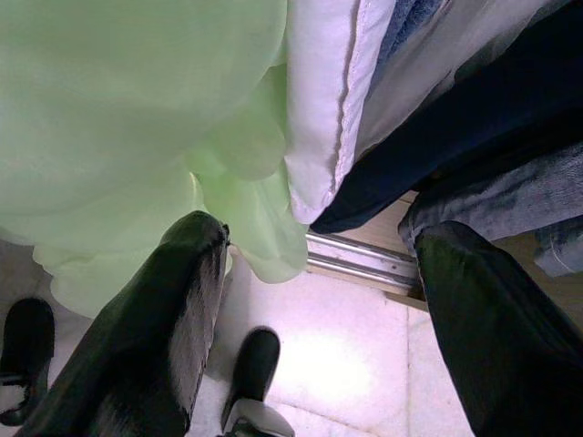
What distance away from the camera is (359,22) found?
0.122m

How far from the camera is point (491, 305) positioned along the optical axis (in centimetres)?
6.7

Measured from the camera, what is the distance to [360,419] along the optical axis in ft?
2.221

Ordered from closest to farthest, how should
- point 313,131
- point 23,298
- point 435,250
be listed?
point 435,250
point 313,131
point 23,298

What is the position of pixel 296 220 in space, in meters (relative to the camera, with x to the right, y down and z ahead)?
(0.004, 0.005, 0.310)

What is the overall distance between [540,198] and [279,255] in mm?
198

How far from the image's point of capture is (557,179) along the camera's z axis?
0.698 ft

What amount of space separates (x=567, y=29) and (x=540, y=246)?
191 mm

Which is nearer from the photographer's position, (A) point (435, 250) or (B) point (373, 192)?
(A) point (435, 250)

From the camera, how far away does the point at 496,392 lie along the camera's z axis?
0.066 m

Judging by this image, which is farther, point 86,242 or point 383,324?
point 383,324

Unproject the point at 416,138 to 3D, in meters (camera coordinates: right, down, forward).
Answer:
(0.081, -0.049, 0.239)

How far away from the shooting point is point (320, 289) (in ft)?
2.213

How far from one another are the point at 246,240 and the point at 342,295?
44.1 centimetres

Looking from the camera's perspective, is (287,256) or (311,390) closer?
(287,256)

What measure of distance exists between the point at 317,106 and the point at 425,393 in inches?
27.91

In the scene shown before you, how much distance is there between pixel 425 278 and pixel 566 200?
0.176 meters

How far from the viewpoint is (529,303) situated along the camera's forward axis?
6.3 cm

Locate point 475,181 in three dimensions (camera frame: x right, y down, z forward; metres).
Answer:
(0.135, -0.024, 0.270)

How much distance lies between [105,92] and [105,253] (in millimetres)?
131

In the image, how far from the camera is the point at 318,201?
26.1cm

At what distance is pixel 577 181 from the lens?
0.668 feet

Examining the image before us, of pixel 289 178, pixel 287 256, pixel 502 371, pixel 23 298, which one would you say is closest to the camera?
pixel 502 371
